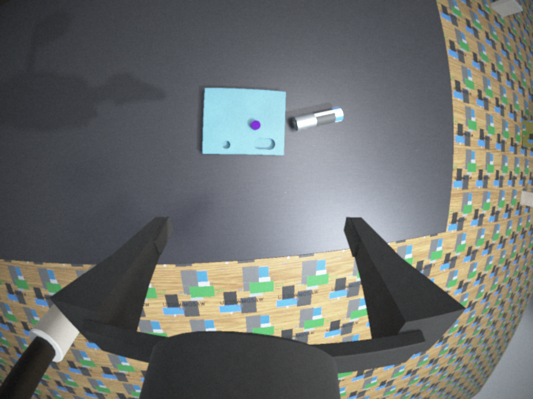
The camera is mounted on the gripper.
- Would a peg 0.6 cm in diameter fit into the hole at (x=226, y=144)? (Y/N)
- Y
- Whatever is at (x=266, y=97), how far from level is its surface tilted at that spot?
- 0 degrees
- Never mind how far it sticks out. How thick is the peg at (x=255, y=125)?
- 1.3 cm
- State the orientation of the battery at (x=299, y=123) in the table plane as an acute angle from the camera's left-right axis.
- 16 degrees
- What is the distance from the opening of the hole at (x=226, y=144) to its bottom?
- 0.7 cm
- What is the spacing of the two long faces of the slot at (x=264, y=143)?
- 1.5 cm
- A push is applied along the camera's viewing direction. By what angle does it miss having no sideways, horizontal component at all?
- 15 degrees
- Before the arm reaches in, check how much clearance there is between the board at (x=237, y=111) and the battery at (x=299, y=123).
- 1.2 cm
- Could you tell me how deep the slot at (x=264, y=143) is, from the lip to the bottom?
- 0.7 cm
